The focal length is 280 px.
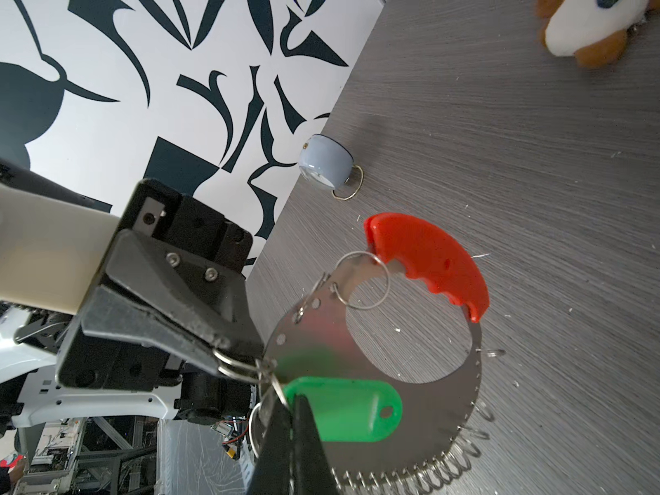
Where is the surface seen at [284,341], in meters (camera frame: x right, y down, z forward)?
(-0.017, 0.032, 0.098)

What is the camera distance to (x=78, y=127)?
1.501 feet

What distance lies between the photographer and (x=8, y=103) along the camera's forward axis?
398 mm

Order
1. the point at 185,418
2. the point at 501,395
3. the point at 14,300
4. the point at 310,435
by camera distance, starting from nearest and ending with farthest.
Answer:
the point at 310,435 → the point at 14,300 → the point at 501,395 → the point at 185,418

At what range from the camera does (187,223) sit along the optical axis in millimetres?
145

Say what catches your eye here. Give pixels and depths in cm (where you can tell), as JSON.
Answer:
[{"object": "red plastic grip", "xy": [431, 261]}, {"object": "keys", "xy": [345, 411]}, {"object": "brown-white plush", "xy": [590, 30], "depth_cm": 27.3}, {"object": "keyring", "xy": [423, 386]}]

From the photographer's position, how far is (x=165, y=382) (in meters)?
0.150

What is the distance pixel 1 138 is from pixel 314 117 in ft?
1.961

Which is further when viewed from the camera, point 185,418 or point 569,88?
point 185,418

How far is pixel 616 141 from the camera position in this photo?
0.260 metres

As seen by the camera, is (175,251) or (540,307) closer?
(175,251)

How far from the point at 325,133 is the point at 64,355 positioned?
0.585 m

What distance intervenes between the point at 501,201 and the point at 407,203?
111 mm

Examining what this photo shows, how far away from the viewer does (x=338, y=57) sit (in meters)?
0.640

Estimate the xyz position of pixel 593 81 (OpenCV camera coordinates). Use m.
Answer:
(0.234, -0.140, 0.284)

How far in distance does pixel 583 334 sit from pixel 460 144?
0.728ft

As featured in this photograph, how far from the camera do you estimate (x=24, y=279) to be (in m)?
0.100

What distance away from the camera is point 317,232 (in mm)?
531
